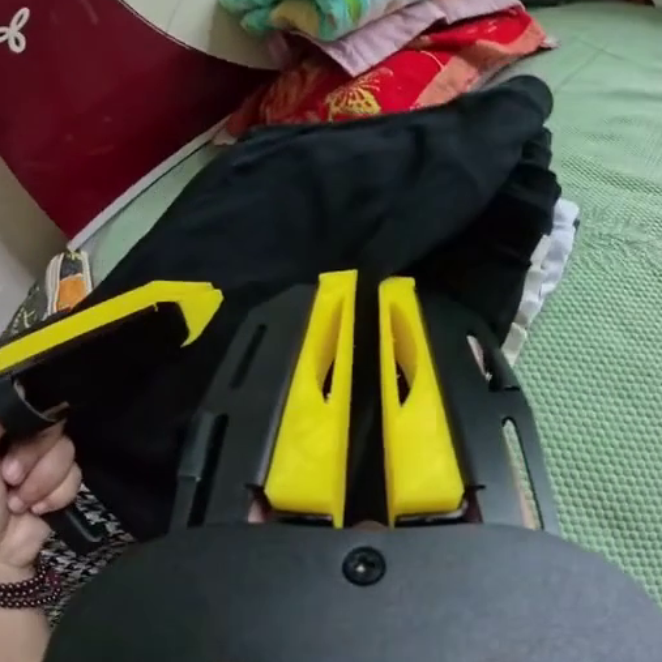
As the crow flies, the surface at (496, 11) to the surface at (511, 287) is 33.4 inches.
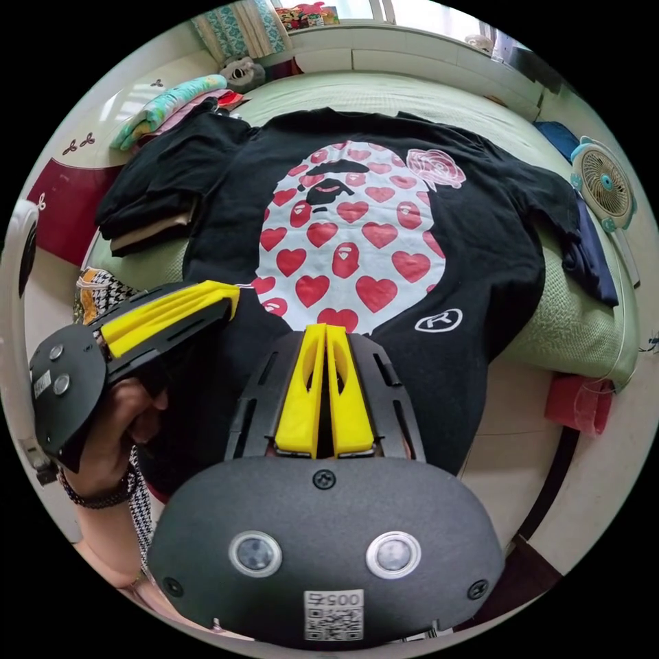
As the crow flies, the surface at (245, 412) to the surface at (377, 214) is 10.8 inches.
